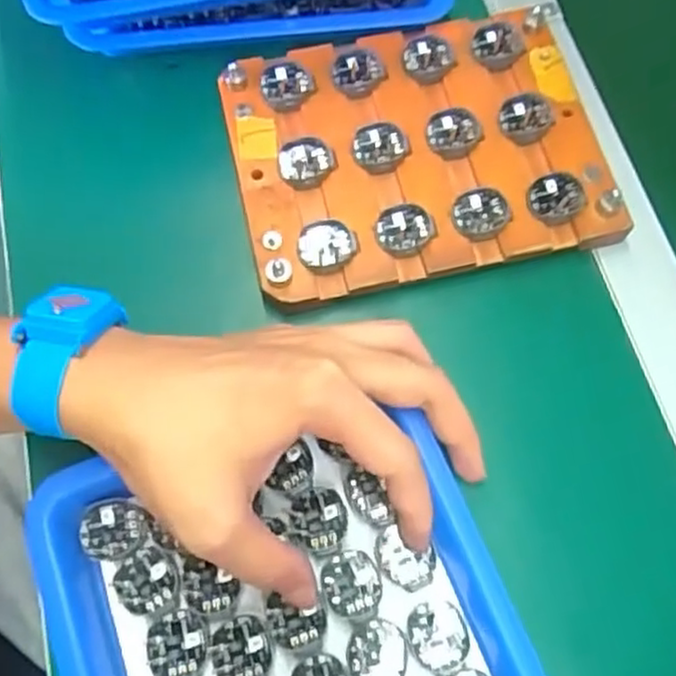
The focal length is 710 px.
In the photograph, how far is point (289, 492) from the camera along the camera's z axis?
1.018 ft

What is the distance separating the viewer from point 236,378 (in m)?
0.263

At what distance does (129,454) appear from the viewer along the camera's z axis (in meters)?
0.257

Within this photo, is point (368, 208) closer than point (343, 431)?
No

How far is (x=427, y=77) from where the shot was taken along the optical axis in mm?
381

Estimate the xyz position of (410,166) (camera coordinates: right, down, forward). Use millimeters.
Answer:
(38, -89, 364)

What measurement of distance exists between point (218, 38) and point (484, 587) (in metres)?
0.313

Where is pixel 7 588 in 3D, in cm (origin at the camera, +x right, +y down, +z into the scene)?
(-19.1, 14.4, 41.3)

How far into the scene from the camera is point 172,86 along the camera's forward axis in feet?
1.417

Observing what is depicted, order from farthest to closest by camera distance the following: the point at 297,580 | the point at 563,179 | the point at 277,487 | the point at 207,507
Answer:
the point at 563,179
the point at 277,487
the point at 297,580
the point at 207,507

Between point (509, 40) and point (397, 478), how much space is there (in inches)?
9.84

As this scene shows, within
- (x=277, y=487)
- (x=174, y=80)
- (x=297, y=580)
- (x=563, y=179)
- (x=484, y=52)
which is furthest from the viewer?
(x=174, y=80)

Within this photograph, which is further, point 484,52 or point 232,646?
point 484,52

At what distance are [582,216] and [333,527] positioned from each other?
0.195m

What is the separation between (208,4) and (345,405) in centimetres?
23.7

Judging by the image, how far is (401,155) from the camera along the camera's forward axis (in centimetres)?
36.2

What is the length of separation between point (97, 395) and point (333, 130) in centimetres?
18.8

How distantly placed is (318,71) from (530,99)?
0.376 ft

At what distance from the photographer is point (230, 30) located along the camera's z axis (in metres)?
0.386

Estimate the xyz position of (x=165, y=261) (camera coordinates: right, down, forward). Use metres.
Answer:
(-0.138, -0.061, 0.564)

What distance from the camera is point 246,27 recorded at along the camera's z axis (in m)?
0.384

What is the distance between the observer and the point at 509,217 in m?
0.351

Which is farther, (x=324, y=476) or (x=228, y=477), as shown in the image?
(x=324, y=476)
